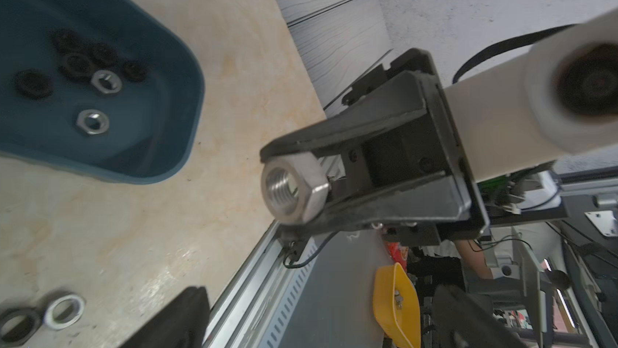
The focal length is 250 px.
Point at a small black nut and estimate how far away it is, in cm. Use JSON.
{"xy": [77, 69], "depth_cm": 23.8}
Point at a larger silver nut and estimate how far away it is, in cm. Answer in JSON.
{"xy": [282, 174], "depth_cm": 8.7}
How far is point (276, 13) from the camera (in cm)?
58.2
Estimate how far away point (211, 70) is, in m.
0.388
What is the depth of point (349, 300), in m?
0.594
